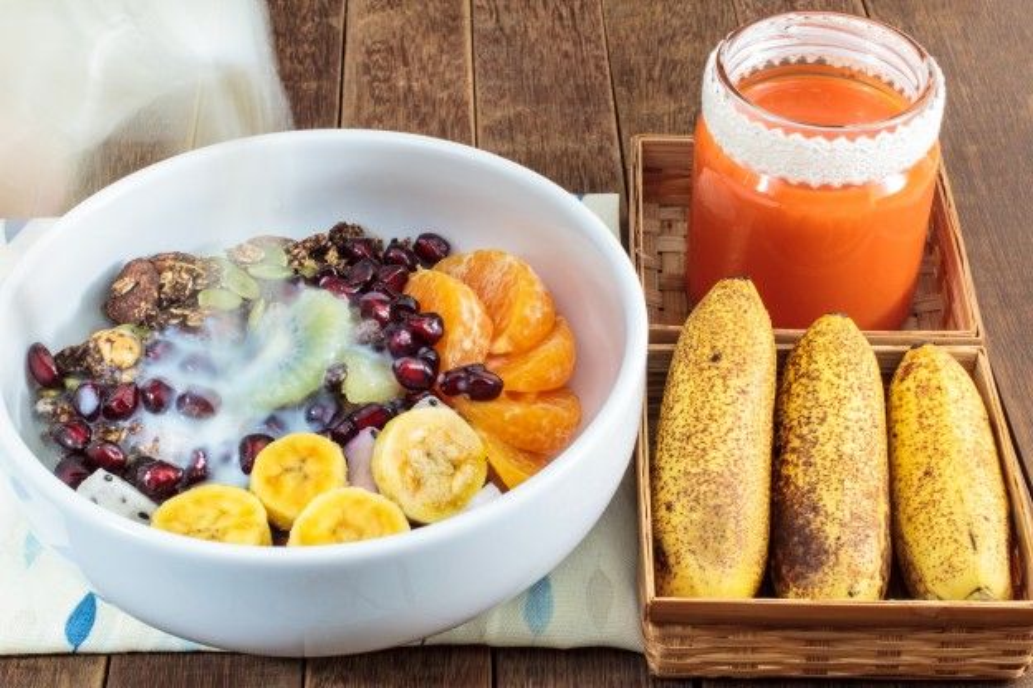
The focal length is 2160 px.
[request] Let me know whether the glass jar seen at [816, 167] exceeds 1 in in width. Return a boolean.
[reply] True
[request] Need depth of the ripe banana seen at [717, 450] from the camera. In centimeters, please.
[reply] 65.2 cm.
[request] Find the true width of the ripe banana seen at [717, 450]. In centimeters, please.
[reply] 3.4 cm.
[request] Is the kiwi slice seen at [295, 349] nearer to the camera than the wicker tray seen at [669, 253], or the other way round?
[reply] The kiwi slice.
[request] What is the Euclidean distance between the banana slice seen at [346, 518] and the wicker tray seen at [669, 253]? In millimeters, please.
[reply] 218 mm.
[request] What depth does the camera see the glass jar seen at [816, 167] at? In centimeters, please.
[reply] 69.8 cm.
